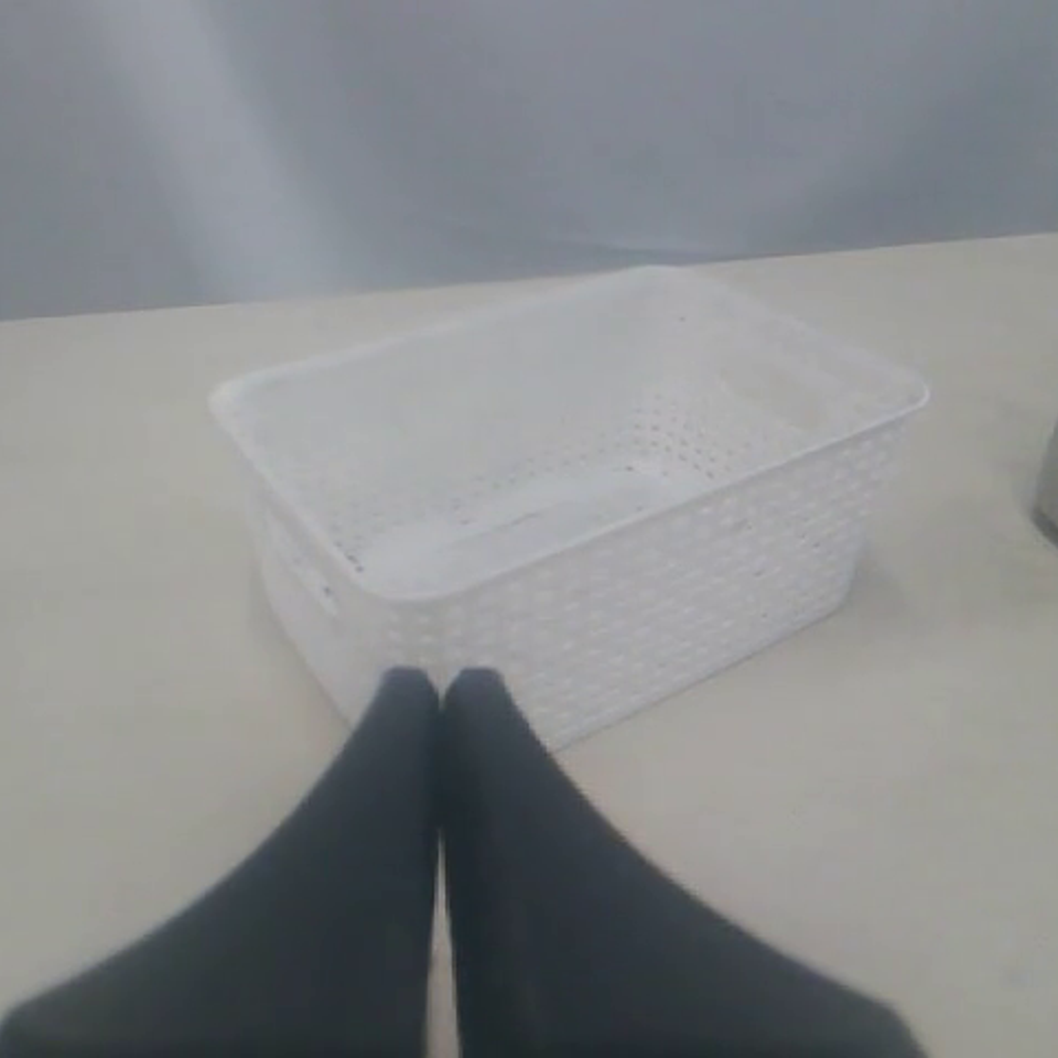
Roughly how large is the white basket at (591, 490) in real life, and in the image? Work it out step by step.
Real size ≈ 23.5 cm
Opposite edges: (272, 598), (905, 417)
Size in pixels = √((905 − 272)² + (598 − 417)²) = 658 px
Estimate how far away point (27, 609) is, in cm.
45.2
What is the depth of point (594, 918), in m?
0.07
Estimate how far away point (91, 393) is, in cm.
62.0
